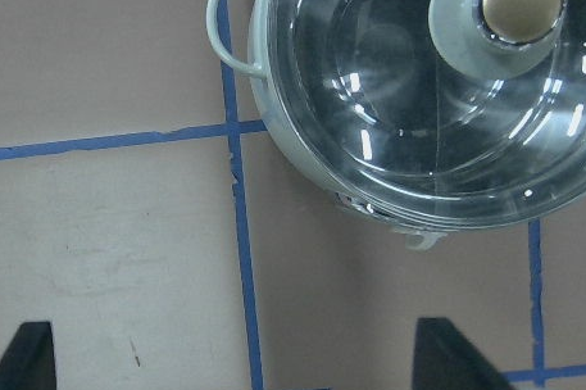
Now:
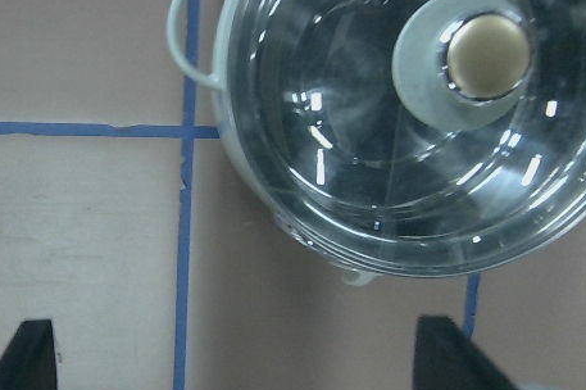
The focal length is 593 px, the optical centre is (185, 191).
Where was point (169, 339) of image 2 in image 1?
[241, 330]
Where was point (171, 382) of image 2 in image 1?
[248, 374]
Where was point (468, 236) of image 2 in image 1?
[522, 187]
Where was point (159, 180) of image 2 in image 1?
[211, 177]
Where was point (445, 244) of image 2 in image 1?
[504, 194]
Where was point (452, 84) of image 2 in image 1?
[491, 33]
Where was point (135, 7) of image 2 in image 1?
[168, 17]
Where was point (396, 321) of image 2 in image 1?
[461, 285]
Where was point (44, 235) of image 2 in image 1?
[108, 244]
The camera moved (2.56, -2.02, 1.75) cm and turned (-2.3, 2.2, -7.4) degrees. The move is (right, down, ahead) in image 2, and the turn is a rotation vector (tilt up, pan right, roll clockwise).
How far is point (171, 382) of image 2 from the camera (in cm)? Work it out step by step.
In image 1: (248, 374)
Lens distortion: small
Corrected for the turn = (248, 374) rotated by (2.3, -2.2, 7.4) degrees = (202, 353)
Parallax in x = 202 - 171 = 31 px
Pixels from centre = 202 - 185 = 17 px
Depth = (focal length · move right - pixels from centre · move ahead) / parallax = (593 · 2.56 - 17 · 1.75) / 31 = (1518.08 - 29.75) / 31 = 1488.33 / 31 = 48.0 cm
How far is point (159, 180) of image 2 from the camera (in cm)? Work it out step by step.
In image 1: (211, 177)
Lens distortion: small
Corrected for the turn = (211, 177) rotated by (2.3, -2.2, 7.4) degrees = (191, 155)
Parallax in x = 191 - 159 = 32 px
Pixels from centre = 191 - 185 = 6 px
Depth = (focal length · move right - pixels from centre · move ahead) / parallax = (593 · 2.56 - 6 · 1.75) / 32 = (1518.08 - 10.5) / 32 = 1507.58 / 32 = 47.1 cm
